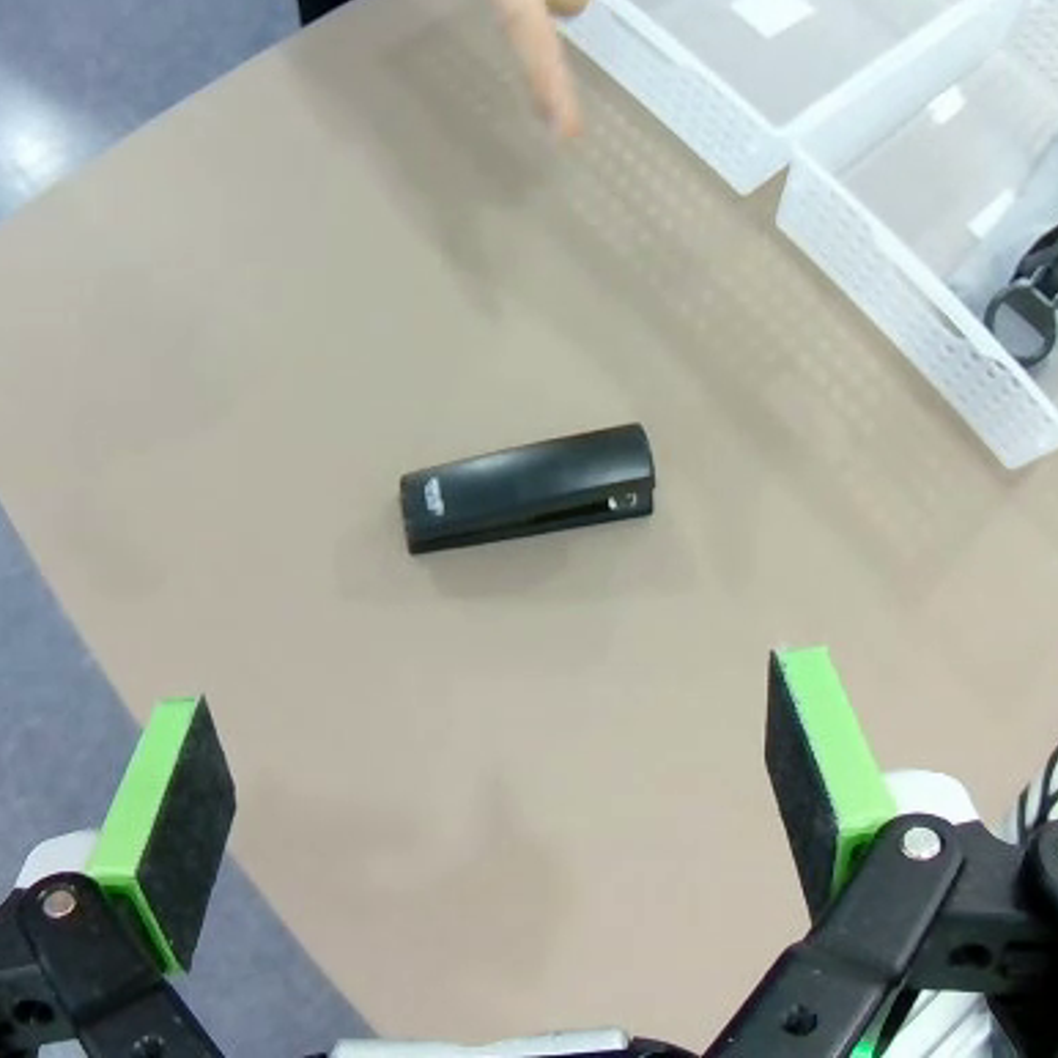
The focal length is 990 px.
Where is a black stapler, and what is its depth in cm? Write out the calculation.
Location: (582, 481)
Edges: (404, 510), (653, 468)
Apparent size = √((653 - 404)² + (510 - 468)²) = 253 px
Real size ≈ 11.2 cm
Distance = focal length · real size / apparent size = 990 · 11.2 / 253 = 43.8 cm
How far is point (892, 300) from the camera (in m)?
0.478
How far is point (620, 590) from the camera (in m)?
0.461
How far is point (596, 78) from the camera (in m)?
0.575
